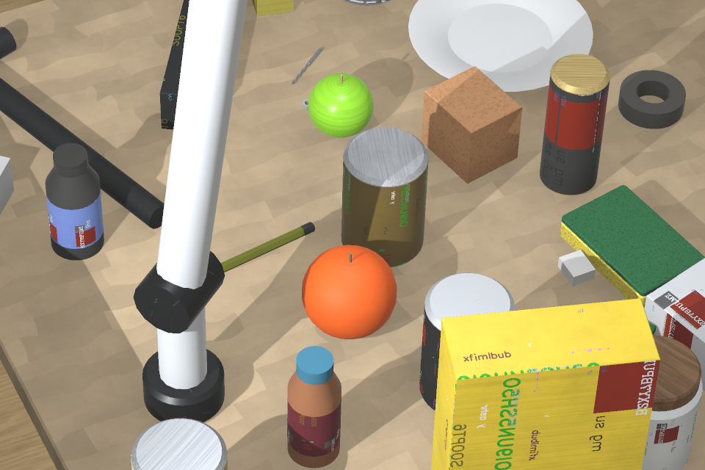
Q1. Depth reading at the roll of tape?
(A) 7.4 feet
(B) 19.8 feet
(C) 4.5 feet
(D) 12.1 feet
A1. (A)

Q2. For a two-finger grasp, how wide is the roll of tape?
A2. 0.2 feet

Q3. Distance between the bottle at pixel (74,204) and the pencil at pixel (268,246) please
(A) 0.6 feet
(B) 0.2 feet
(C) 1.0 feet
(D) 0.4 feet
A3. (A)

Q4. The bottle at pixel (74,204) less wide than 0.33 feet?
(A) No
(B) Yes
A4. (B)

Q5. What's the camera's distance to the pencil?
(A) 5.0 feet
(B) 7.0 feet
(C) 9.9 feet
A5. (B)

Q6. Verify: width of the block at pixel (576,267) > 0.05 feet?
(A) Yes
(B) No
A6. (A)

